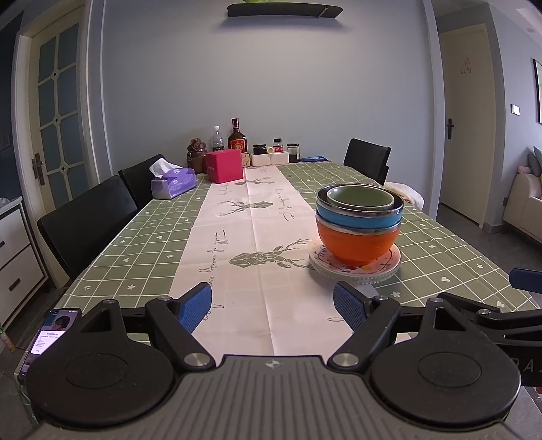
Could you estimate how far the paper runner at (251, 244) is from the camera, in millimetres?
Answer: 484 mm
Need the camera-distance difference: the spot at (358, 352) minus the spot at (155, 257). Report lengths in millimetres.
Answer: -394 mm
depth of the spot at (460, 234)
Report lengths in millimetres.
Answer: 1920 mm
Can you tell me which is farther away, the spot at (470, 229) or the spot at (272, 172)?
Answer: The spot at (470, 229)
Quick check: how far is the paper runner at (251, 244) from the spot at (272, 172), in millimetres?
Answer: 670 mm
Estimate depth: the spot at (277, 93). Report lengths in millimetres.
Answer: 1214 mm
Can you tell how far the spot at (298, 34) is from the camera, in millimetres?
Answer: 1086 mm
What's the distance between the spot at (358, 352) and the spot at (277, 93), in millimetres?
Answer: 1369 mm
